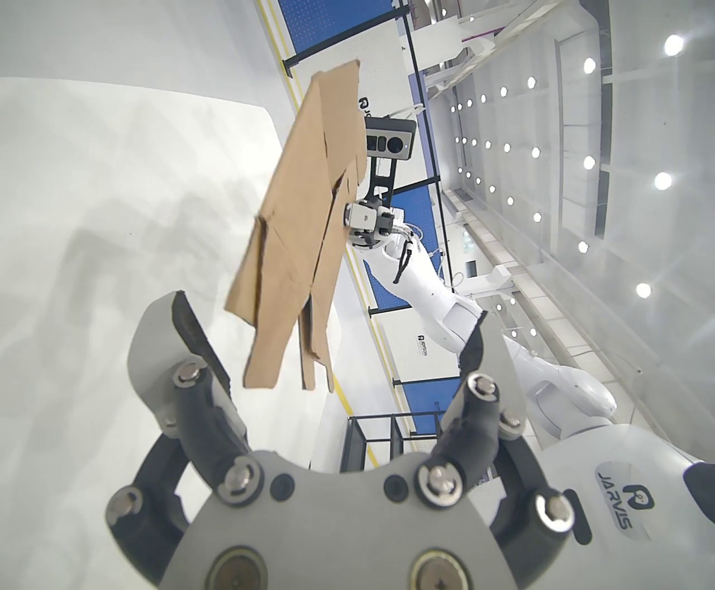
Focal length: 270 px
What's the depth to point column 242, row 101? 5.3 feet
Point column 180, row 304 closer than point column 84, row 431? yes
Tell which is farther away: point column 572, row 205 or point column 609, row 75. point column 572, row 205
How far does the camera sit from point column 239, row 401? 1.1 feet
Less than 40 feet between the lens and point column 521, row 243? yes
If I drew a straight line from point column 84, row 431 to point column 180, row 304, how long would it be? 0.6 feet
